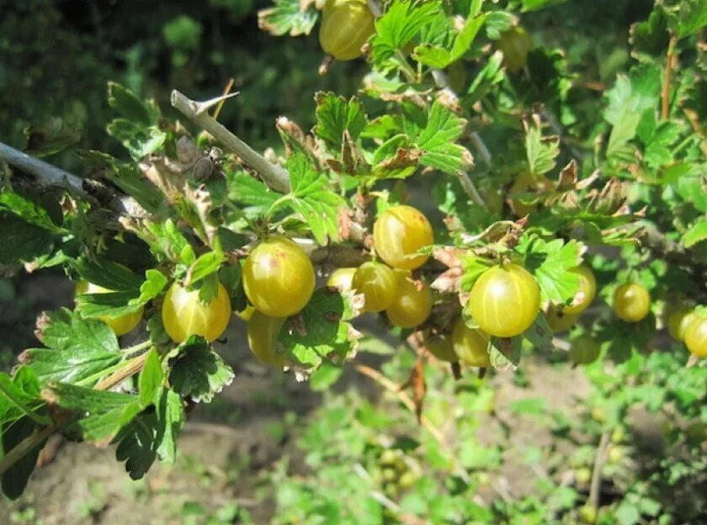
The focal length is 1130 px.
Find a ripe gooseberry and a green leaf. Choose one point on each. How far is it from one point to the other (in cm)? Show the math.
Ripe gooseberry: at (279, 278), depth ~ 22.5 cm
Green leaf: at (94, 410), depth ~ 21.2 cm
Difference across the image ~ 4.2 cm
Depth difference = 22.5 - 21.2 = 1.3 cm
Distance = sqrt(difference across the image**2 + depth difference**2) = sqrt(4.2**2 + 1.3**2) = 4.4 cm
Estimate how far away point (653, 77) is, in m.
0.313
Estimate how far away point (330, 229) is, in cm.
23.7
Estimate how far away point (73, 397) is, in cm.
21.2
